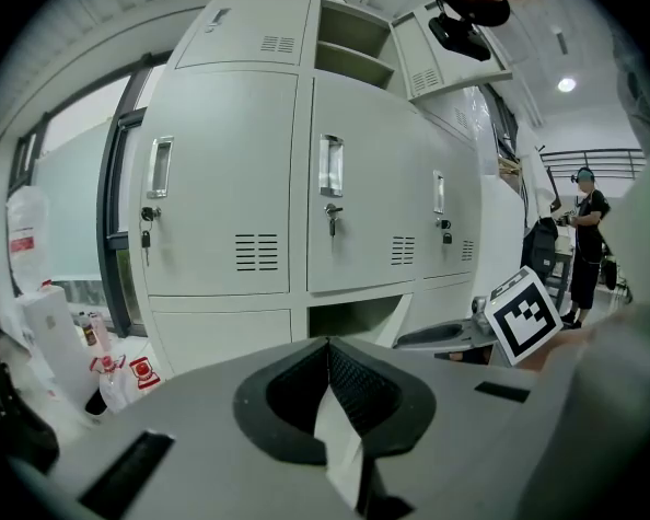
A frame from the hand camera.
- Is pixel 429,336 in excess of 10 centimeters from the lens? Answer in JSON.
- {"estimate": true}
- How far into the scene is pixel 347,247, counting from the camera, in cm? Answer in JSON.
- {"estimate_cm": 29.7}
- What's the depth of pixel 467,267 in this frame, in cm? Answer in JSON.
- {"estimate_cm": 44.2}
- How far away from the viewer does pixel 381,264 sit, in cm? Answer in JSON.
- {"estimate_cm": 32.6}
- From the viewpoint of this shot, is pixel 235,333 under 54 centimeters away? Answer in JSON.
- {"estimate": true}
